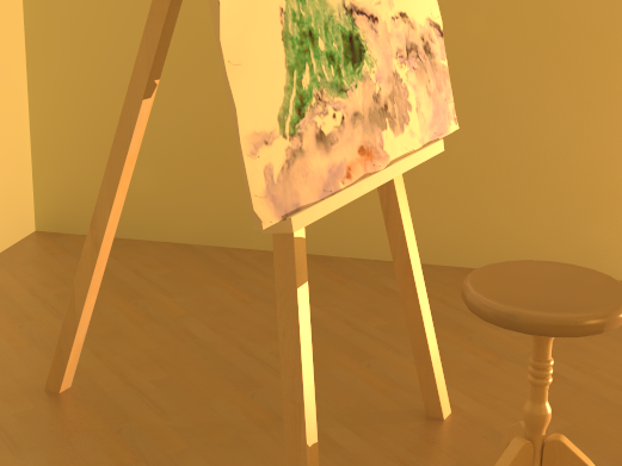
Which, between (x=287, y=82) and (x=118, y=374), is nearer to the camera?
(x=287, y=82)

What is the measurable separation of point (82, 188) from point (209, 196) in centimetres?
53

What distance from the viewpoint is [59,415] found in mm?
2799

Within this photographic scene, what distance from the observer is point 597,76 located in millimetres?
3668

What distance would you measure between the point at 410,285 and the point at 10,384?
117cm

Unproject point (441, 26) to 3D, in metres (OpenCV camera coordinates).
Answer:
(0.34, -0.54, 2.73)

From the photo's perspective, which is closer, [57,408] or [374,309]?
[57,408]

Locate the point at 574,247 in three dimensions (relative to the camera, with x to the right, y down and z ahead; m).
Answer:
(0.96, 0.05, 3.86)

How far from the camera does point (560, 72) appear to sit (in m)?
3.69

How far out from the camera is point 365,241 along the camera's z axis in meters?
4.03

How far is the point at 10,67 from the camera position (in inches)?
157

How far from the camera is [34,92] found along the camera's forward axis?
4.15 metres

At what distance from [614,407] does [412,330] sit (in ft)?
2.05

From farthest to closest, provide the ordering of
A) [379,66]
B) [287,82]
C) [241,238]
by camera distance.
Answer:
[241,238], [379,66], [287,82]

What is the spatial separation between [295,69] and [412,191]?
1926 millimetres

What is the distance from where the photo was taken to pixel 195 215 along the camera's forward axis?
4151 millimetres

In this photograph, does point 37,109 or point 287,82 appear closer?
point 287,82

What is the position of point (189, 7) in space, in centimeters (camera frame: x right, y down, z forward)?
(-45, -84, 391)

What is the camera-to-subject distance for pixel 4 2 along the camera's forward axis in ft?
12.8

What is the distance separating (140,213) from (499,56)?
153 centimetres

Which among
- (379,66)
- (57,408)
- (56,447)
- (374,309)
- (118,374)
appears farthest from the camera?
(374,309)

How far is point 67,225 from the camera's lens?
14.1ft

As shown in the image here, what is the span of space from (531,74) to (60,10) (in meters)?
1.79
